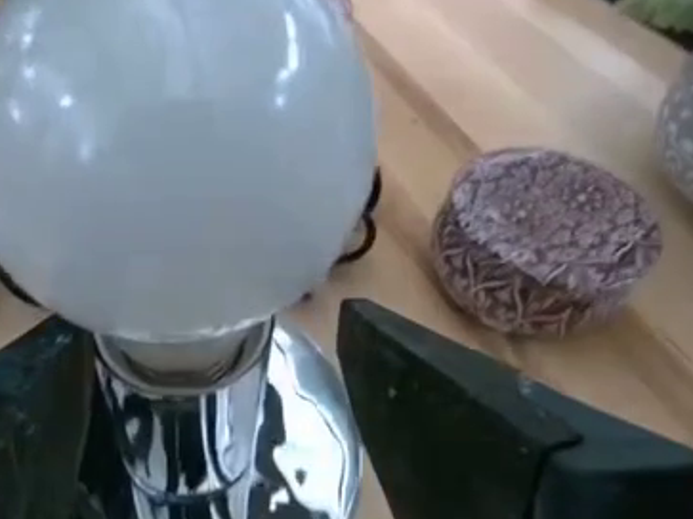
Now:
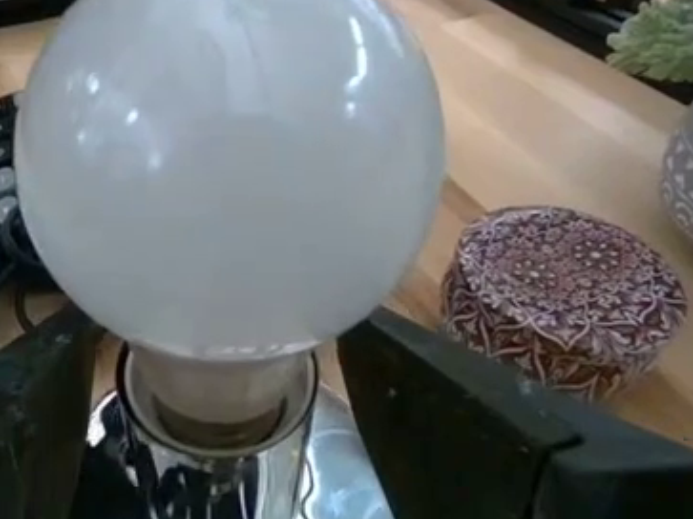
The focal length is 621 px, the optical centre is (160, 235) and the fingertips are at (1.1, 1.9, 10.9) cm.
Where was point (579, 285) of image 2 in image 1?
[562, 225]
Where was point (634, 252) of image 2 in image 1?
[618, 196]
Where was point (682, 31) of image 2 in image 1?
out of view
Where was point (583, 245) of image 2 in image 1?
[570, 187]
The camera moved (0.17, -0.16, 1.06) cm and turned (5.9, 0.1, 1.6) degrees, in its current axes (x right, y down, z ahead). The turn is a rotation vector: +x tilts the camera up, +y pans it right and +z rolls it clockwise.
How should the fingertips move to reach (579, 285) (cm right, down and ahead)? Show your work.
Same point in image 1: (562, 225)
Lens distortion: small
Corrected for the turn = (562, 225) rotated by (-5.9, -0.1, -1.6) degrees = (562, 278)
Disparity in x = 562 - 579 = -17 px
Pixels from centre = 562 - 160 = 402 px
Depth = (focal length * move right - pixels from centre * move ahead) / disparity = (621 * 0.17 - 402 * 1.06) / (-17) = (105.57 - 426.12) / (-17) = -320.55 / (-17) = 18.9 cm
Right of the camera = (x - centre x) * depth / focal length = (579 - 160) * 18.9 / 621 = 12.8 cm
Down from the camera = (y - centre y) * depth / focal length = (285 - 235) * 18.9 / 621 = 1.5 cm
From the fingertips = (right, down, depth) - fingertips = (12.8, 1.5, 18.9) - (1.1, 1.9, 10.9) = (11.7, -0.4, 8.0) cm
Between the fingers? no
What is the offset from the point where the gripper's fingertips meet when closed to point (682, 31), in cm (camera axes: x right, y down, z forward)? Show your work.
Same point in image 1: out of view, so can't triangulate
Depth by eye ≈ 19.7 cm
Right of the camera ≈ 16.8 cm
Down from the camera ≈ -6.6 cm
From the fingertips = (right, down, depth) - fingertips = (16.8, -6.6, 19.7) - (1.1, 1.9, 10.9) = (15.7, -8.5, 8.8) cm
Between the fingers? no
